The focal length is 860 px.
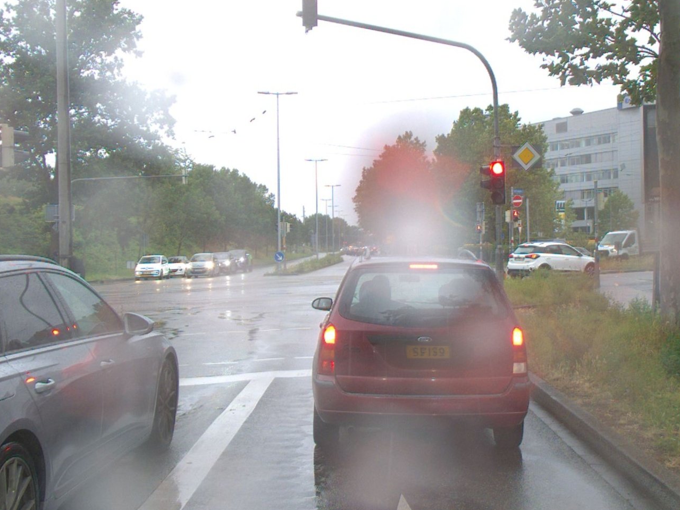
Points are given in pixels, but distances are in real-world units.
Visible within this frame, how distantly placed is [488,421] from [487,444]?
0.49 ft

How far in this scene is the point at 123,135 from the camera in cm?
6505

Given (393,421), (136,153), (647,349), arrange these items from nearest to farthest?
(393,421) < (647,349) < (136,153)

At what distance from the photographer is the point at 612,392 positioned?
8.17 m

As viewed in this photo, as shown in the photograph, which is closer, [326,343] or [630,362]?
[326,343]

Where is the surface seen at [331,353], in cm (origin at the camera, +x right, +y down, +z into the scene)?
(-6, 68, 620)

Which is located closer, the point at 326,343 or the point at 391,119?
the point at 326,343

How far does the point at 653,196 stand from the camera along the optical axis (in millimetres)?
6956

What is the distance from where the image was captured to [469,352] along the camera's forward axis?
6.04 m

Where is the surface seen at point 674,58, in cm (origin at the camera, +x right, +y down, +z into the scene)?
(273, -153, 687)

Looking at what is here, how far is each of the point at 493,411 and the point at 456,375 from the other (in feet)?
1.17

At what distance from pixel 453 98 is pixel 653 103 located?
386 inches

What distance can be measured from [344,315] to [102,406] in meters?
1.88

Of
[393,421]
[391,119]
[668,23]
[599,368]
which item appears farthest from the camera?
[391,119]

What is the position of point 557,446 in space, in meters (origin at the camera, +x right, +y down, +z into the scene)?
(1.54, 1.29, 5.98)

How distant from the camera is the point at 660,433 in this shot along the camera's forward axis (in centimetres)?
639

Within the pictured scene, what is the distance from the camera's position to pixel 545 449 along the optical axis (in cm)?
589

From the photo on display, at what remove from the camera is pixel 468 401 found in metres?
6.00

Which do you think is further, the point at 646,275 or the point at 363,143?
the point at 646,275

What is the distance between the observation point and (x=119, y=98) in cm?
6799

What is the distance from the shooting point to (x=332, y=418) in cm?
607

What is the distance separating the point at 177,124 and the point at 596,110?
61.0 meters

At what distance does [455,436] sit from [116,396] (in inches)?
91.1
